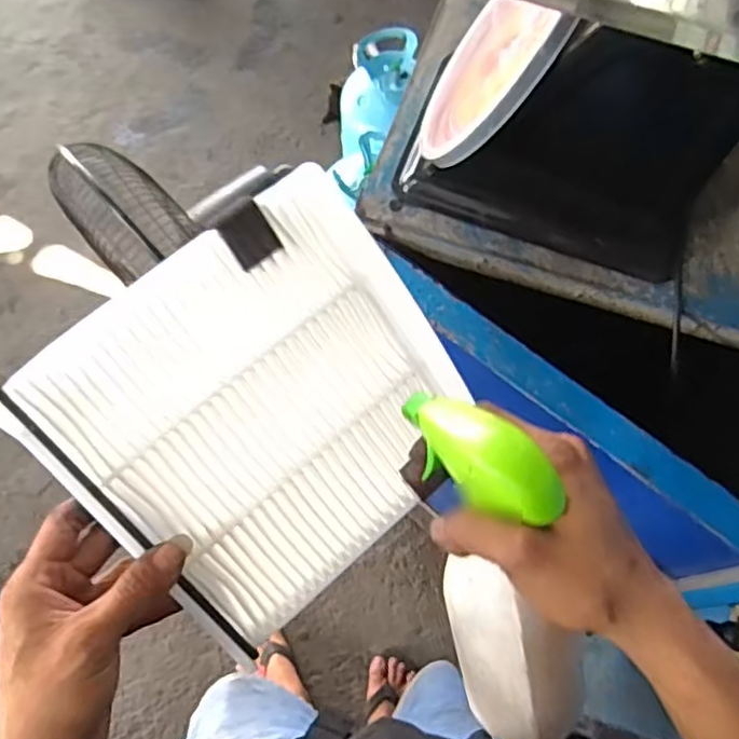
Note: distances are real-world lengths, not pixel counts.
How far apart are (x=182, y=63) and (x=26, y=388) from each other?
1.668m

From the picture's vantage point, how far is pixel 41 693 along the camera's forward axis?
34.3cm

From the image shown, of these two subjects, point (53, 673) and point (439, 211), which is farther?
point (439, 211)

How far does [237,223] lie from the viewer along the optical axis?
389 mm

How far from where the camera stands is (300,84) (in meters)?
1.777

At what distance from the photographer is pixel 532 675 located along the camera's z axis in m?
0.386

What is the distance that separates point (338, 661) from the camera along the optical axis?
1.400m

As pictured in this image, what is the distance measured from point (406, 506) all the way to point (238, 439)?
4.78 inches

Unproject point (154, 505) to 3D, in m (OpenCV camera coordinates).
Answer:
(-0.122, 0.078, 0.396)

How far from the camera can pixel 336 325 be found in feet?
1.388

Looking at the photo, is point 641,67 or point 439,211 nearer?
point 641,67

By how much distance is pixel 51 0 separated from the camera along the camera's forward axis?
5.983 feet

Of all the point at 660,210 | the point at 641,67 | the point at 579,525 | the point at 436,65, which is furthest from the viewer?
the point at 436,65

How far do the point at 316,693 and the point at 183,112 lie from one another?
1393 mm

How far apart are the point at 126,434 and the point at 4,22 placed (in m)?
1.869

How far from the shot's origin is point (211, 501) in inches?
16.10

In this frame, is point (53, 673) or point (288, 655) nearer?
point (53, 673)

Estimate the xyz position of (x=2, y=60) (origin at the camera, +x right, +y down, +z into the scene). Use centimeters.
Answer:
(-93.7, -78.7, 178.3)

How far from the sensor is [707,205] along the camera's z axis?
2.299 feet

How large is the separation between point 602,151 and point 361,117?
2.984ft

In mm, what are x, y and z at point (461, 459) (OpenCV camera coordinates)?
(46, 45, 350)

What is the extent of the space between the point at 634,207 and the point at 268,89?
1.353 meters

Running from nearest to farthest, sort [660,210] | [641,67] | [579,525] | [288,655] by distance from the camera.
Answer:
[579,525] < [641,67] < [660,210] < [288,655]
